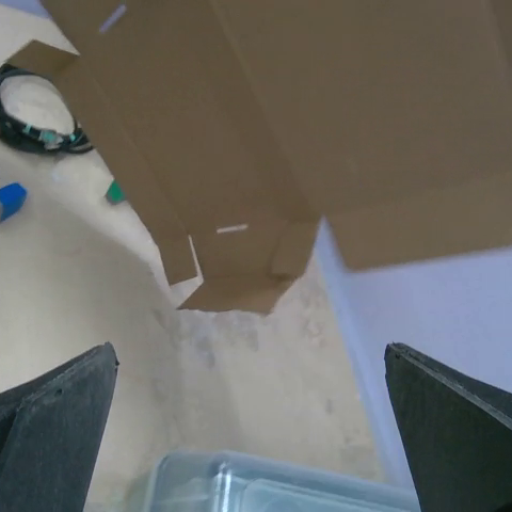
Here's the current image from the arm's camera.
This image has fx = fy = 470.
Query: In 3D, how far are the fingertips from the cardboard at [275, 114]? A rough figure will do. Tell me briefly.
Result: Approximately 25 centimetres.
